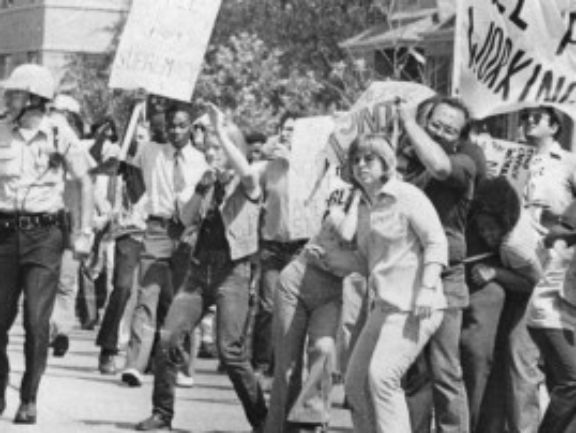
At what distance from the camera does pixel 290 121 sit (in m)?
13.8

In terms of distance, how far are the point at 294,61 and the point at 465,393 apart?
41414 millimetres

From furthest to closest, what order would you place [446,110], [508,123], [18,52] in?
[18,52] > [508,123] > [446,110]

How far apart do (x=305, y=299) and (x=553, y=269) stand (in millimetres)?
1300

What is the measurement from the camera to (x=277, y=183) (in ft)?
43.8

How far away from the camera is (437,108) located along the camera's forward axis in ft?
38.1

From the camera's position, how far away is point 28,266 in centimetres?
1293

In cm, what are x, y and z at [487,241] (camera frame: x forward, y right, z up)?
(1212, 103, -13)

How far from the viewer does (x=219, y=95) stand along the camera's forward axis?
167 ft

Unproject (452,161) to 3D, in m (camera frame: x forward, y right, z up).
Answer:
(11.44, 0.80, 0.27)

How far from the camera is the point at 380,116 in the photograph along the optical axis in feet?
42.9

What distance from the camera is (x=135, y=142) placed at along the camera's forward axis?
1757 cm

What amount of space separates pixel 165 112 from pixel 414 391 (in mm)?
4521

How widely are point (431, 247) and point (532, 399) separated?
2011 mm

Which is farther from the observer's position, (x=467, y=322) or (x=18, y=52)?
(x=18, y=52)

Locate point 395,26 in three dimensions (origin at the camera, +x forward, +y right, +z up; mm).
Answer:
(51291, 2335, 4138)

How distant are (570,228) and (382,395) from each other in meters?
1.16

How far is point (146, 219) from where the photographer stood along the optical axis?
15.5 m

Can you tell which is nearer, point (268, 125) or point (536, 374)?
point (536, 374)

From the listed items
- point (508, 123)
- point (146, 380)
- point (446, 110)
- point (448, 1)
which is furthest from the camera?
point (448, 1)

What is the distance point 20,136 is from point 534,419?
10.6 ft

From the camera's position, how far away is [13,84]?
13.1m

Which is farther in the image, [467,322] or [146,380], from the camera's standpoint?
[146,380]
